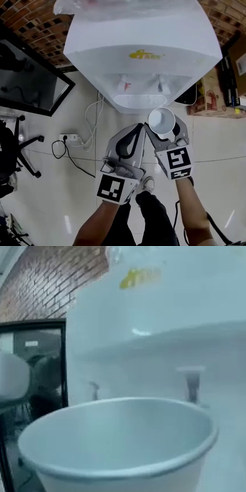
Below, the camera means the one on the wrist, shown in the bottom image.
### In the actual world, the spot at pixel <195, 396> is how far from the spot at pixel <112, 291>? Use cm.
15.2 centimetres

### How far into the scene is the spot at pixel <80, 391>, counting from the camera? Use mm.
243 millimetres

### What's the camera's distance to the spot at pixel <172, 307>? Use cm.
16.3 centimetres

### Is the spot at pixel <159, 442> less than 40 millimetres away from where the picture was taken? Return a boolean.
False

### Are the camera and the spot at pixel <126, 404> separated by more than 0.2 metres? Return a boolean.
False

